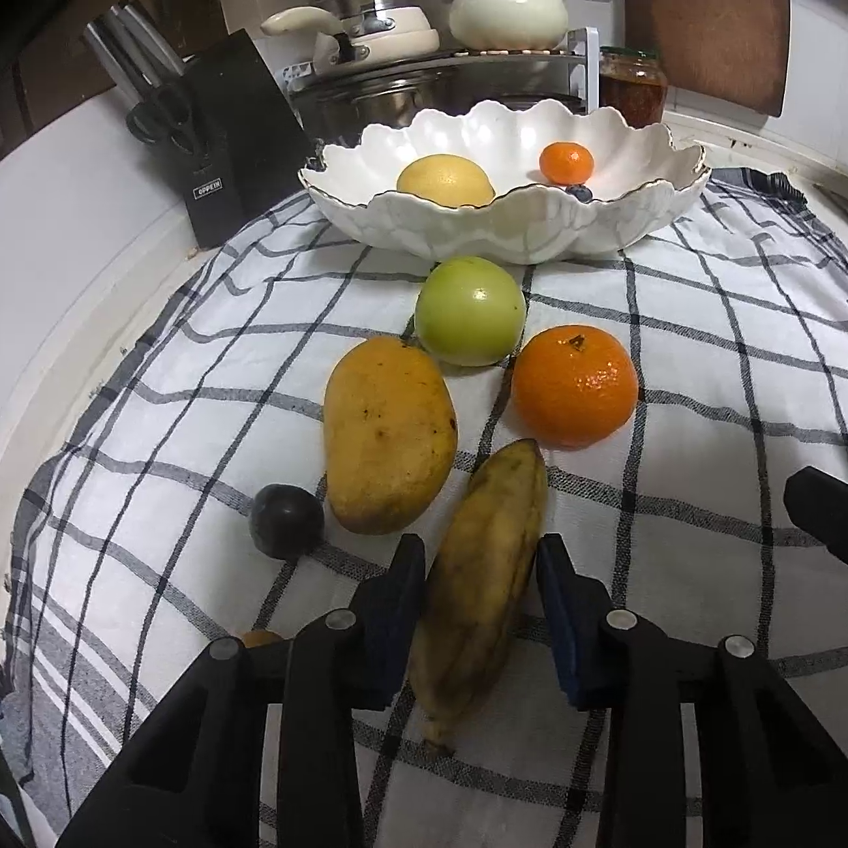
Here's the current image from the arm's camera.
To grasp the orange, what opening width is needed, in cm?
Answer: 4.8 centimetres
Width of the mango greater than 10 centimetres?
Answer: no
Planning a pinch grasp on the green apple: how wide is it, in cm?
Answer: 4.6 centimetres
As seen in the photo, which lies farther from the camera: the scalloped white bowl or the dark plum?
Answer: the scalloped white bowl
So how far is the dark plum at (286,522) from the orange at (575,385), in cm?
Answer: 11.0 centimetres
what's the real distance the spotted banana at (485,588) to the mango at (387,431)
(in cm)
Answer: 5.8 centimetres
